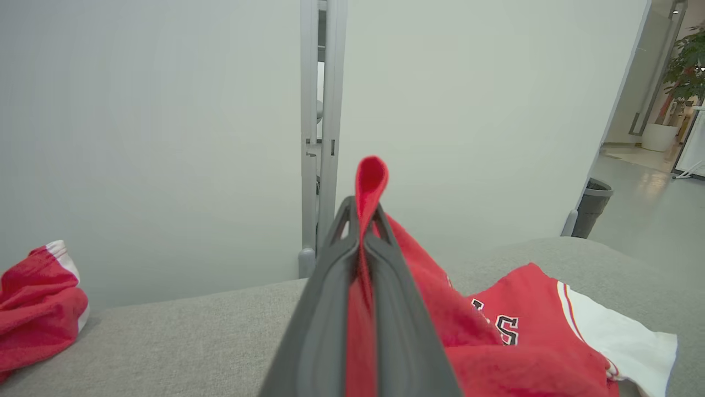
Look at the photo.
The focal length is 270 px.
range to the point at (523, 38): 636 mm
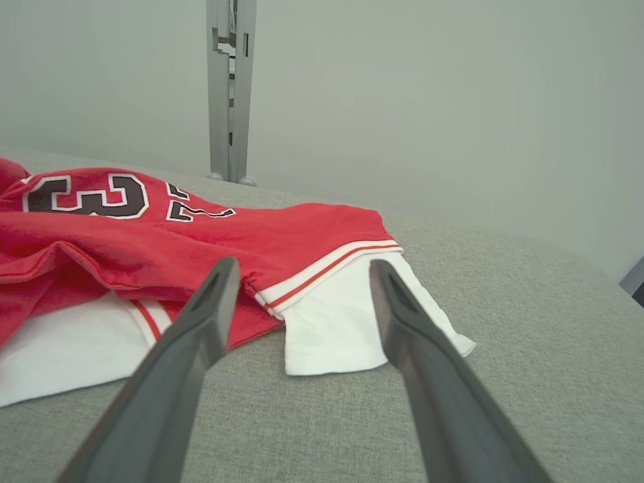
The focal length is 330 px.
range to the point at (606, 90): 591 mm
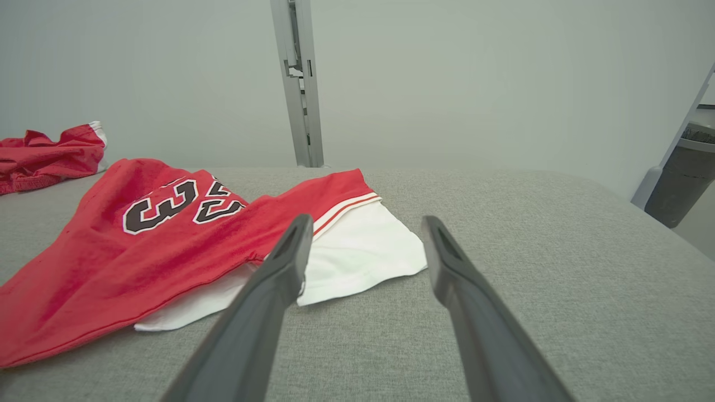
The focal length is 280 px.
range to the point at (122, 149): 749 mm
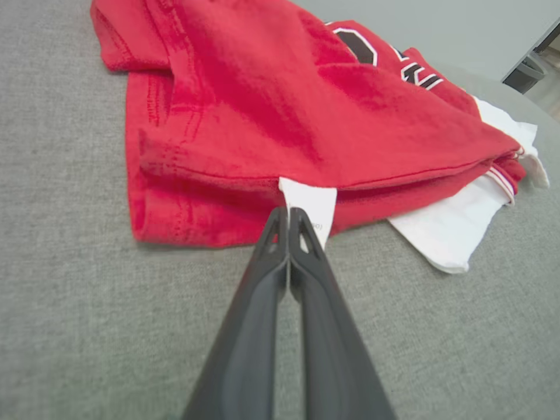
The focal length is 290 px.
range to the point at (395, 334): 131 mm
